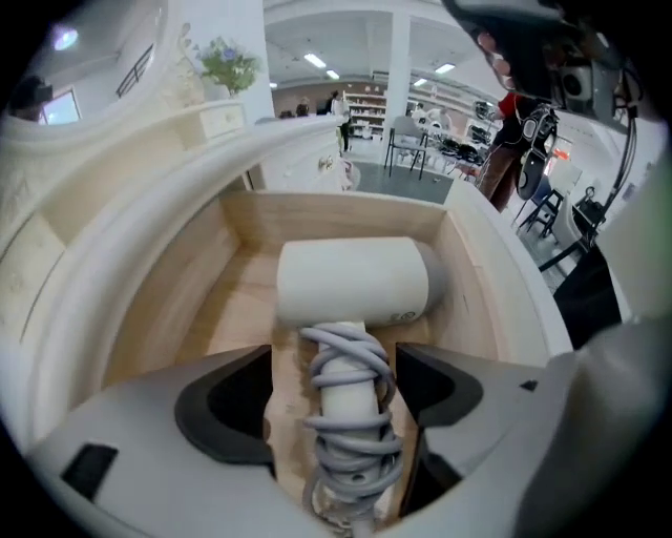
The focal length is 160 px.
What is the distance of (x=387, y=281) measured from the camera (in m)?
0.094

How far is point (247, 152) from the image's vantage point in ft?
0.360

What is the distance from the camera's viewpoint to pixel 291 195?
149 mm

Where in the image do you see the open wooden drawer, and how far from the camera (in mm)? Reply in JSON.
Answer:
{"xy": [347, 215], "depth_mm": 153}

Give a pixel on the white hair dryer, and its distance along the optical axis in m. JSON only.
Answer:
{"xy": [352, 278], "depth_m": 0.093}

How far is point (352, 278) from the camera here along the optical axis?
9.3cm

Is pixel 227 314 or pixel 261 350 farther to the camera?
pixel 227 314

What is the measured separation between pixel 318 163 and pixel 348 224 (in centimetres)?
22.9

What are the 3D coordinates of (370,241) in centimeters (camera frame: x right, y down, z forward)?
(2.5, -2.0, 10.9)

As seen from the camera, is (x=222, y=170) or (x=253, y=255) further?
(x=253, y=255)

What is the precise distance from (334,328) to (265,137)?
18.7 centimetres

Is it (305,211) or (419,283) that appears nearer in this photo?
(419,283)

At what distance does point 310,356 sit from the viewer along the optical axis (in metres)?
0.123

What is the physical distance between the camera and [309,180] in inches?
11.07

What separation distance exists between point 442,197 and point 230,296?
2.192 metres

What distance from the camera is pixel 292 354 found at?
12.5cm

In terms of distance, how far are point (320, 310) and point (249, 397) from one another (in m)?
0.065

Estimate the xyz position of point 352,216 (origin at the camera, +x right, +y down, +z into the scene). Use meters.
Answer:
(0.017, -0.053, 0.153)

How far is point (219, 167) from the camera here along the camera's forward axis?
8.9 centimetres
